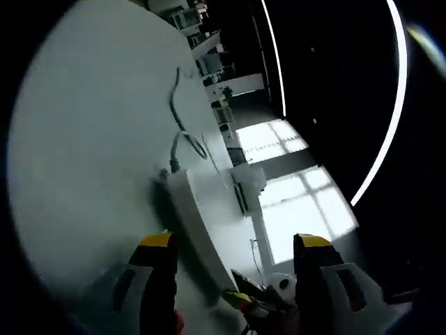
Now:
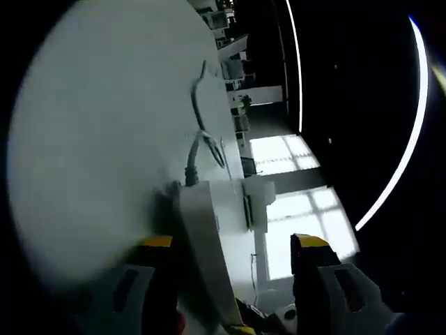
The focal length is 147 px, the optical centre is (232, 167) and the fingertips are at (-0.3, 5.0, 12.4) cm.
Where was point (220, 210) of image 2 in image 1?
[209, 204]
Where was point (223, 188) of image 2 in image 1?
[211, 181]
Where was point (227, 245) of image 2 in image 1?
[223, 235]
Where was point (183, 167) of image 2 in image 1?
[168, 159]
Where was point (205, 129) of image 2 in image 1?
[185, 129]
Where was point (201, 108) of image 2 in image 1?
[179, 112]
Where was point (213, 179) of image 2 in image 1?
[199, 171]
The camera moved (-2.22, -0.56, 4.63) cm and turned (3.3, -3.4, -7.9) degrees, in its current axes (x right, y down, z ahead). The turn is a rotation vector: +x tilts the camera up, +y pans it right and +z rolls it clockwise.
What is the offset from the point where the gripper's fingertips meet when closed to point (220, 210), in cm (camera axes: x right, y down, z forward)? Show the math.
Match in image 1: (209, 204)
Lens distortion: small
Without the rotation = (209, 204) rotated by (-3.3, 3.4, 7.9) degrees = (212, 210)
Disparity in x = 212 - 220 = -8 px, too small to triangulate
Depth by eye: about 30.8 cm
Right of the camera: about -2.7 cm
Down from the camera: about 9.2 cm
From the fingertips = (right, down, depth) - fingertips = (-2.7, 9.2, 30.8) - (-0.3, 5.0, 12.4) = (-2.4, 4.2, 18.4) cm
Is that point where the fingertips would close? no
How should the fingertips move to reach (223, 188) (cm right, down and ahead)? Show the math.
Match in image 1: (211, 181)
Lens distortion: small
Without the rotation = (211, 181) rotated by (-3.3, 3.4, 7.9) degrees = (217, 187)
Disparity in x = 217 - 223 = -6 px, too small to triangulate
Depth by eye: about 37.4 cm
Right of the camera = (x - centre x) * depth / focal length = (223 - 232) * 37.4 / 147 = -2.3 cm
Down from the camera = (y - centre y) * depth / focal length = (188 - 167) * 37.4 / 147 = 5.3 cm
From the fingertips = (right, down, depth) - fingertips = (-2.3, 5.3, 37.4) - (-0.3, 5.0, 12.4) = (-2.0, 0.3, 25.0) cm
Is that point where the fingertips would close? no
